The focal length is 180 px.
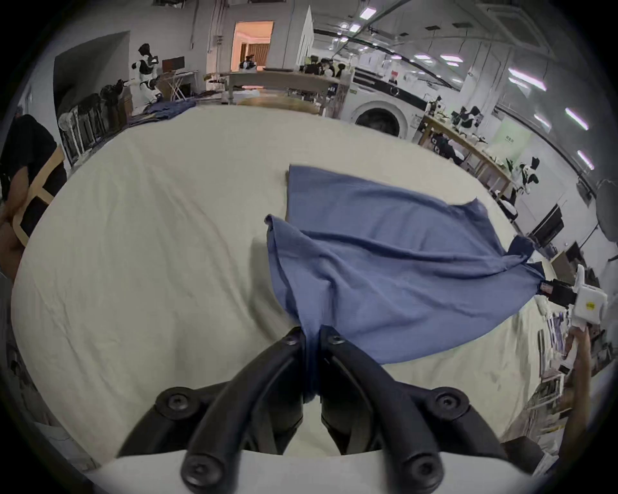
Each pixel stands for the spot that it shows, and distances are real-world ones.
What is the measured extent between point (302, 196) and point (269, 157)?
179mm

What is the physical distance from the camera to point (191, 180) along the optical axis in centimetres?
26.8

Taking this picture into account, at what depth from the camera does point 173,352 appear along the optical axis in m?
0.130

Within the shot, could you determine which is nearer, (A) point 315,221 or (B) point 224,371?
(B) point 224,371

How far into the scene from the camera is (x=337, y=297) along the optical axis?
0.580 feet

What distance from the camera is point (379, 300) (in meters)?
0.168

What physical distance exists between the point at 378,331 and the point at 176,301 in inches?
8.33

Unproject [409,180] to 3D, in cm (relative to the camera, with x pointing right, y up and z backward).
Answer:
(28.7, 19.2, -45.0)

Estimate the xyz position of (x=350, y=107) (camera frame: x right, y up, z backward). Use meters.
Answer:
(0.276, 0.947, -0.986)

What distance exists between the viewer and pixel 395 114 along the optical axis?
98.4cm

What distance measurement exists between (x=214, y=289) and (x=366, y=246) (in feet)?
0.584

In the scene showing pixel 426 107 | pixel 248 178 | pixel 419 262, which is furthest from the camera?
pixel 426 107

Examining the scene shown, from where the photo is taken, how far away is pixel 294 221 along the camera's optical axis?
224 mm

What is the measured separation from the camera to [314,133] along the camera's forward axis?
51.7cm

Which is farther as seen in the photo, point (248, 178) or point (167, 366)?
point (248, 178)

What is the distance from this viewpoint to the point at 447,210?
358 millimetres

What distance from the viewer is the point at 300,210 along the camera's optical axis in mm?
234

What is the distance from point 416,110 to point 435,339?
145.5 cm

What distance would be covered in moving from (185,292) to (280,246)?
11.8 centimetres

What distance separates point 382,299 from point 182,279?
216 millimetres

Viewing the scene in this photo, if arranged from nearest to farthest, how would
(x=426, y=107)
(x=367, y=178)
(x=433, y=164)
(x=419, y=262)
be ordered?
(x=419, y=262) < (x=367, y=178) < (x=433, y=164) < (x=426, y=107)

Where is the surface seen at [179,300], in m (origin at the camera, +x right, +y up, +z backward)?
(-0.139, -0.057, -0.160)

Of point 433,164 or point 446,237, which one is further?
point 433,164
